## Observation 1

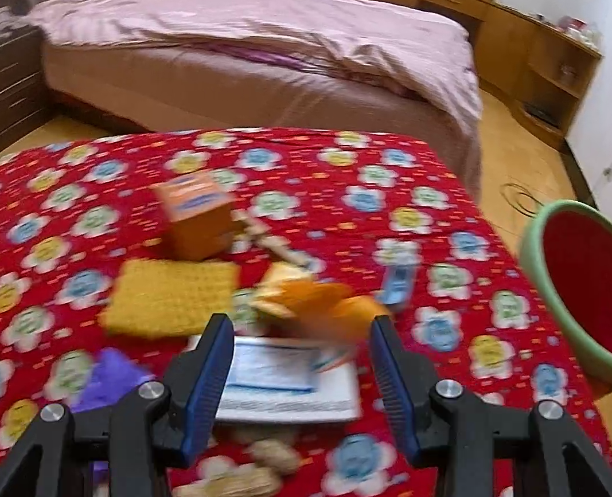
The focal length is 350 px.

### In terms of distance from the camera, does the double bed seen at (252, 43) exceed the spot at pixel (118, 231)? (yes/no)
yes

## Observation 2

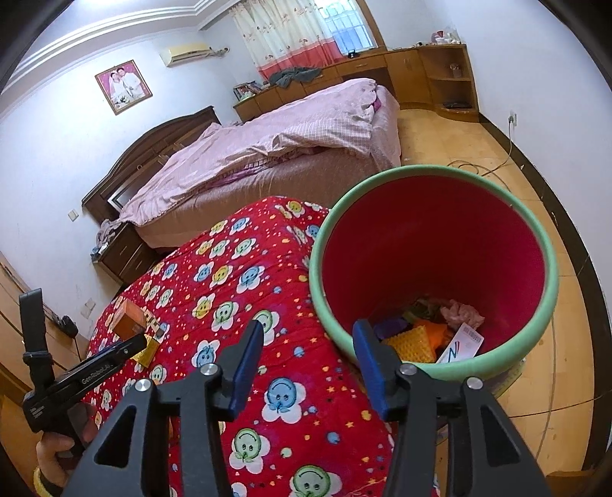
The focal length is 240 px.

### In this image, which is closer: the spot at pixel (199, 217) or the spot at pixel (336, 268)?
the spot at pixel (336, 268)

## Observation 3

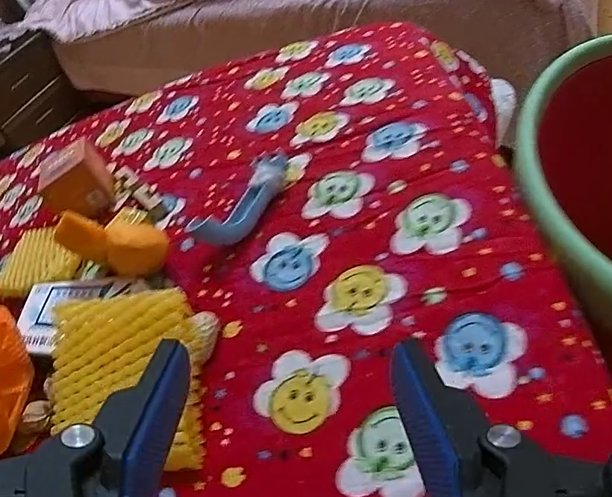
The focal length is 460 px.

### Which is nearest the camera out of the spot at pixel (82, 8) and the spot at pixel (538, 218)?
the spot at pixel (538, 218)

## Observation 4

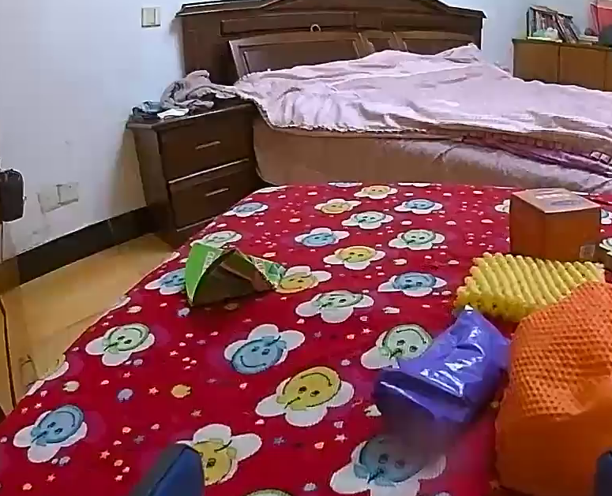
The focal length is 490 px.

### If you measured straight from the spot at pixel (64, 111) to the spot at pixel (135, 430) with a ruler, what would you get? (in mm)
~1953 millimetres

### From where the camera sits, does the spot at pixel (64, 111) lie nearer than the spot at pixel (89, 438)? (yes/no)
no

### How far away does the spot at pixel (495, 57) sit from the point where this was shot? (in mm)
~3270 millimetres

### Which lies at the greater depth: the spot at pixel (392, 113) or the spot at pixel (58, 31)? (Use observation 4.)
the spot at pixel (58, 31)

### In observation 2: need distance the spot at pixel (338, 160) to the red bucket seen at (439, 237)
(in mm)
~536 millimetres

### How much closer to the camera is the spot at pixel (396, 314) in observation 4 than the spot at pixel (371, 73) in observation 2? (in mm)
1785 millimetres

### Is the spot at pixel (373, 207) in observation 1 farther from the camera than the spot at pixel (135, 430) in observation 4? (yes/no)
yes

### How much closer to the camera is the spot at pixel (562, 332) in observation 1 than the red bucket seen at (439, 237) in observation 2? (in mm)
42 millimetres

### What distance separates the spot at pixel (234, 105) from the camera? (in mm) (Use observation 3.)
~365 millimetres

